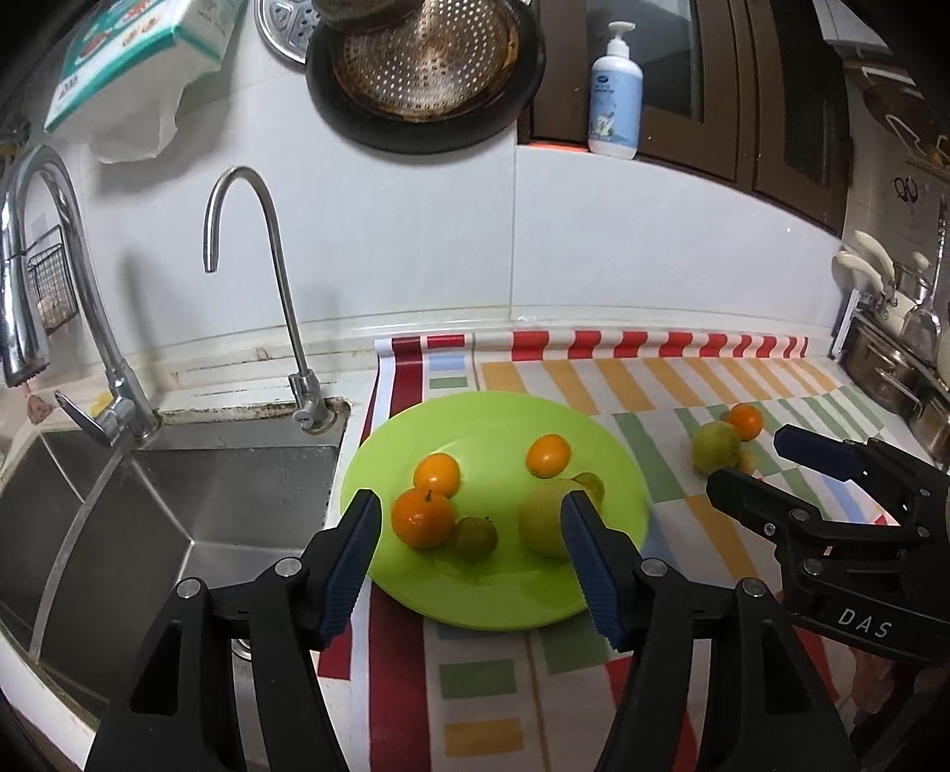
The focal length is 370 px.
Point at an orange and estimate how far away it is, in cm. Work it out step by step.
Pixel: (437, 472)
Edge pixels: (417, 466), (459, 479)
Apparent span = √((459 - 417)² + (479 - 466)²) = 44 px
True span ≈ 3.1 cm
Depth = focal length × true span / apparent span = 370 × 3.1 / 44 = 26.1 cm
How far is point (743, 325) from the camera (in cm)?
44.1
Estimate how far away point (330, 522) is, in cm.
24.6
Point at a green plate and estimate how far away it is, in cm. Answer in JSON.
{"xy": [519, 588], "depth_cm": 19.4}
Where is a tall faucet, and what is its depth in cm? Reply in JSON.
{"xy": [312, 414], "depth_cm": 32.2}
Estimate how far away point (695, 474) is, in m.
0.274
